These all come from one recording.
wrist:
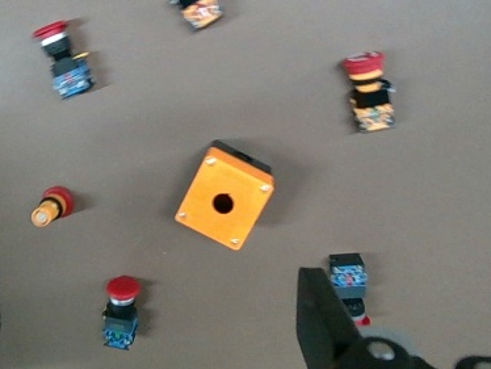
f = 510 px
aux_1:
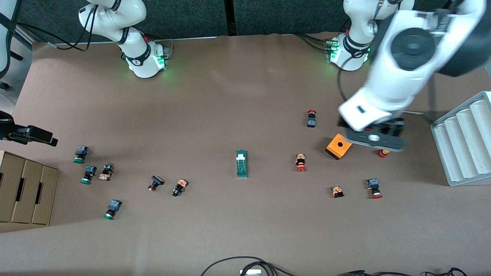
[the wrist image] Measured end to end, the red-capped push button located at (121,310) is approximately 8.3 centimeters.
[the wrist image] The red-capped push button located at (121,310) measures 3.8 centimeters across.
